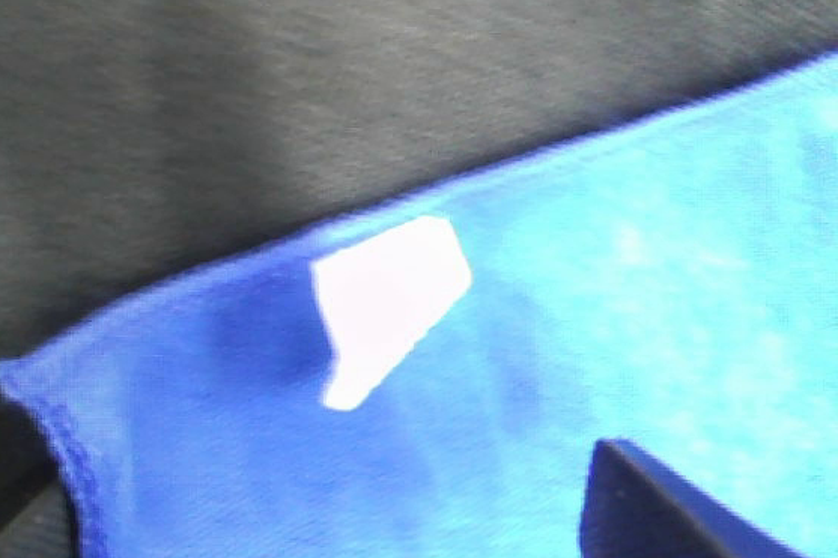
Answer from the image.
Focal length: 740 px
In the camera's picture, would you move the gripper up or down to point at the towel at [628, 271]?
up

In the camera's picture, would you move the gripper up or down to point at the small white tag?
up

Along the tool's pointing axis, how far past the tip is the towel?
4.1 centimeters

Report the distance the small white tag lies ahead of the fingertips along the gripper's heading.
2.4 centimeters

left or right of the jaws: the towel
right

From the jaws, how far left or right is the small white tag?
right by 0.7 centimeters

